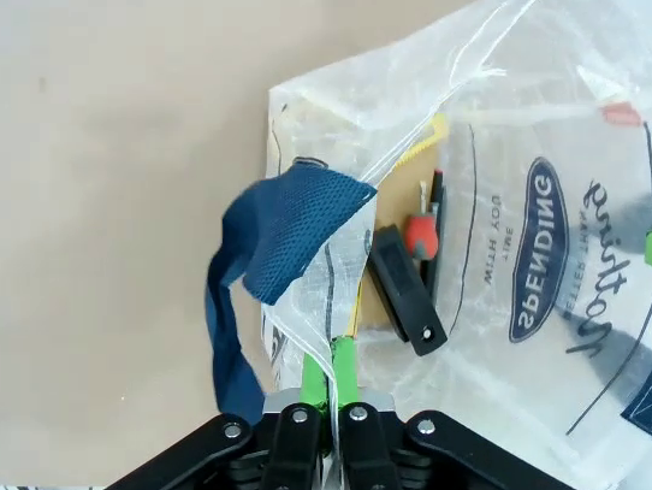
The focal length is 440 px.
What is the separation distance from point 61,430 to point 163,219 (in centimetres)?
24.4

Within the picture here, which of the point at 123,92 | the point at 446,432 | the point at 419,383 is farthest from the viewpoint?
the point at 419,383

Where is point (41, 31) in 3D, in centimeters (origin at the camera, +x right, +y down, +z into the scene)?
(-24.7, -18.7, 28.9)

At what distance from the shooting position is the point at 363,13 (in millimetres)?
369

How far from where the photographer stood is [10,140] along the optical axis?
299 millimetres

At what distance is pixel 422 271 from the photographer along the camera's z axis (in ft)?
1.324

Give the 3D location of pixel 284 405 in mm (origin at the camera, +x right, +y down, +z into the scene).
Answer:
(-12, 44, 115)

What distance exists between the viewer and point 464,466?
0.284 ft

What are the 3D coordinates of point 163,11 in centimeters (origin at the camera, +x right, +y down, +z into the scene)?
(-14.0, -20.0, 31.8)

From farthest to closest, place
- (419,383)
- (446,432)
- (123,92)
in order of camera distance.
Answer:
(419,383) → (123,92) → (446,432)

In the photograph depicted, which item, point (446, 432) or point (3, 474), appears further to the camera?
point (3, 474)

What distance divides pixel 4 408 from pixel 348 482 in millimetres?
430

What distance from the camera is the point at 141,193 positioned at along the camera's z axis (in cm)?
34.4

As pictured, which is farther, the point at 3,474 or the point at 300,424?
the point at 3,474

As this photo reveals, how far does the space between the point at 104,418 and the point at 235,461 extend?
0.357m

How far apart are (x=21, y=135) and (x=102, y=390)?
24.6cm

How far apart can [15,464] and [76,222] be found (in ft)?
0.937

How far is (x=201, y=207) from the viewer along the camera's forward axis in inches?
14.25

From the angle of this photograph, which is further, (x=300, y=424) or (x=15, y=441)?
(x=15, y=441)

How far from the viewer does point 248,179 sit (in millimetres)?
369

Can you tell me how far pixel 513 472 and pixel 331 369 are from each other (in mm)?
61

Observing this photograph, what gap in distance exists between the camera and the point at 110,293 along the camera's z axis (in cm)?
35.1

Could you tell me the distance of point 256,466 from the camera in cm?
9.7
